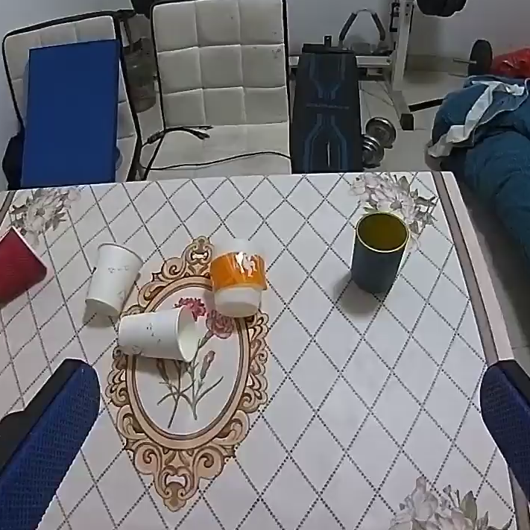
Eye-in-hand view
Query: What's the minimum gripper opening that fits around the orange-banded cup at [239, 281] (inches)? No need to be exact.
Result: Close to 3 in.
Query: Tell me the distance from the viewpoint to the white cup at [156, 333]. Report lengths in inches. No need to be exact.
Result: Somewhere near 22 in.
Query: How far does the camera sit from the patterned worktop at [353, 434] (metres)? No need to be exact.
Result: Roughly 0.53 m.
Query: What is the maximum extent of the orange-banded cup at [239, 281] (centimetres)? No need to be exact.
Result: It's about 11 cm long.
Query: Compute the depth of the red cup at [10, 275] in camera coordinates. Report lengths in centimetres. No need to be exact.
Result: It's 63 cm away.
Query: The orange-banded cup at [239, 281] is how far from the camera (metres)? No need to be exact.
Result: About 0.60 m from the camera.
